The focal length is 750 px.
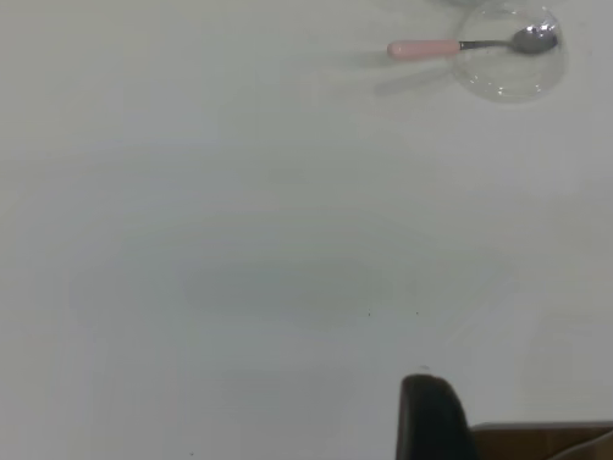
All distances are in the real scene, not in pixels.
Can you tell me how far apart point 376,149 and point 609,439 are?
1.066 m

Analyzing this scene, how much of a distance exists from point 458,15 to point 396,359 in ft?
0.929

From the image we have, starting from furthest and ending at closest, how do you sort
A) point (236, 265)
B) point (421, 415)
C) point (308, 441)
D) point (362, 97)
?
point (362, 97) > point (236, 265) > point (308, 441) > point (421, 415)

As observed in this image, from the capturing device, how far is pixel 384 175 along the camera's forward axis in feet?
1.753

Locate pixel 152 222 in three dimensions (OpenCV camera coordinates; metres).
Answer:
(-0.107, -0.005, 0.514)

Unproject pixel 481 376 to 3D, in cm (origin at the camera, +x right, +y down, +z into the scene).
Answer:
(11.1, 9.3, 47.5)

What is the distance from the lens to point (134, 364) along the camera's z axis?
47.2cm

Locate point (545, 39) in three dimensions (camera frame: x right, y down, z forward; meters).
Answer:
(0.180, -0.144, 0.582)

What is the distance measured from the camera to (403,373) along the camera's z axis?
474mm

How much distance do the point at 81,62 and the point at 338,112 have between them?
199 millimetres

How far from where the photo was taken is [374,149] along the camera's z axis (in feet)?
1.782

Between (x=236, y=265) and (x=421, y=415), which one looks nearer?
(x=421, y=415)

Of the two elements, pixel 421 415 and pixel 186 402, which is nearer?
pixel 421 415

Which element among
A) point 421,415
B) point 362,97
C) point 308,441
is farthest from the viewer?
point 362,97

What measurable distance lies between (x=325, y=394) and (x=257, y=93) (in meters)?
0.232

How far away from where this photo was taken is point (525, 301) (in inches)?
19.52

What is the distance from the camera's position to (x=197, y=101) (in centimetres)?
55.8

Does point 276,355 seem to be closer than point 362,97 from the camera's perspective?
Yes

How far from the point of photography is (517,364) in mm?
478

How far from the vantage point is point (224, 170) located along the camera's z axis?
0.533 metres

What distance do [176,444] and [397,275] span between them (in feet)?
0.591

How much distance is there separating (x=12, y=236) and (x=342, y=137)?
240 millimetres

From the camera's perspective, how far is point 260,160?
1.764 ft
